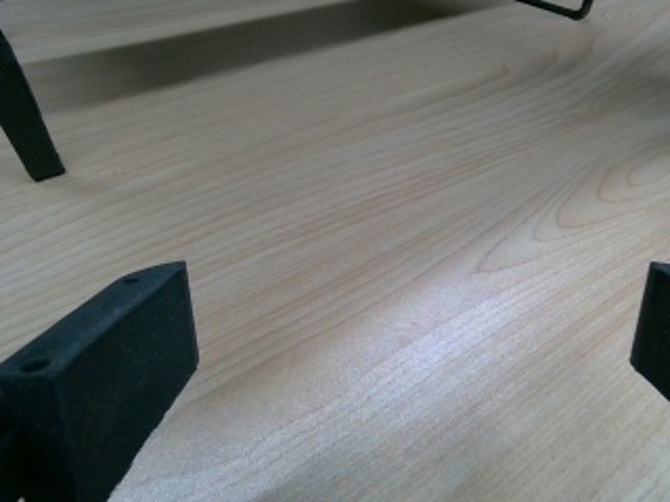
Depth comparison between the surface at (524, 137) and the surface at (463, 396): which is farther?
Out of the surface at (524, 137) and the surface at (463, 396), the one further from the camera is the surface at (524, 137).

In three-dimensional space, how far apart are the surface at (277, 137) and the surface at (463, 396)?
The real-world distance between the surface at (277, 137) and the surface at (463, 396) is approximately 0.137 meters.

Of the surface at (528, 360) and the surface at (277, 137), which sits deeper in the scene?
Of the surface at (528, 360) and the surface at (277, 137), the more remote from the camera is the surface at (277, 137).

